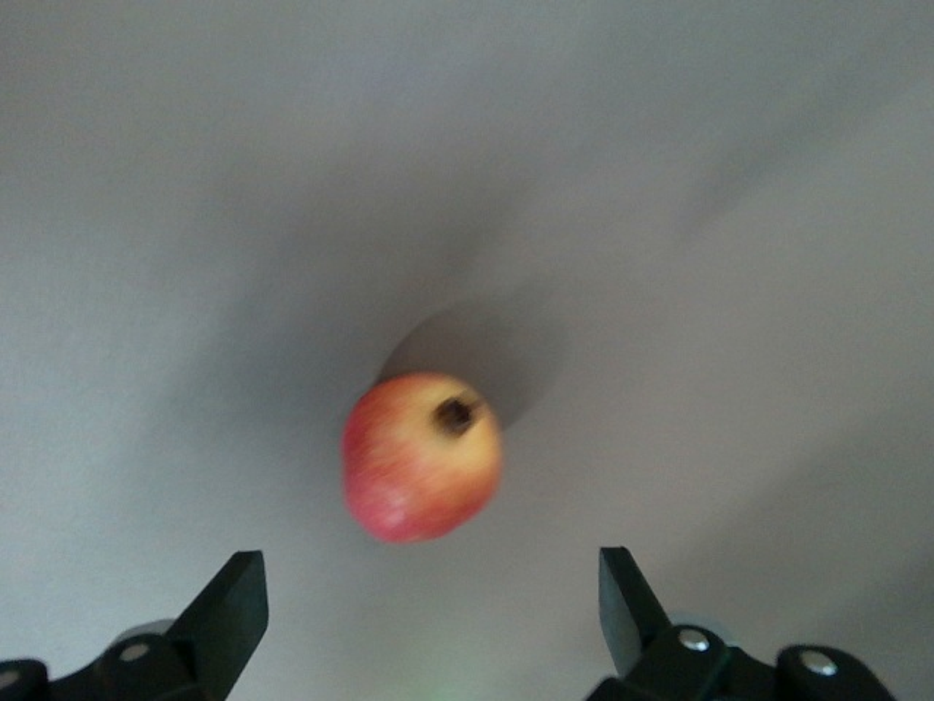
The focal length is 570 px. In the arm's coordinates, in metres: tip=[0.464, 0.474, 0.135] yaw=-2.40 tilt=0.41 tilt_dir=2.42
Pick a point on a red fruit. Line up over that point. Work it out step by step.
Red fruit: pixel (423, 453)
Going straight down, the gripper lands at: (431, 339)
Offset right in the picture ~ -0.005 m
Offset up in the picture ~ -0.024 m
Picture right, in the arm's axes = (cos(yaw), sin(yaw)) = (cos(-2.40), sin(-2.40)) = (-0.737, -0.675)
Picture up, in the arm's axes = (-sin(yaw), cos(yaw)) = (0.675, -0.737)
Move = offset right * picture right + offset up * picture up = -0.005 * (-0.737, -0.675) + (-0.024) * (0.675, -0.737) = (-0.013, 0.021) m
New position = tip + move = (0.464, 0.474) + (-0.013, 0.021) = (0.451, 0.495) m
Length of the move = sqrt((-0.013)**2 + 0.021**2) = 0.025 m
Lined up already (within 0.02 m)? 0.025 >= 0.02, so no
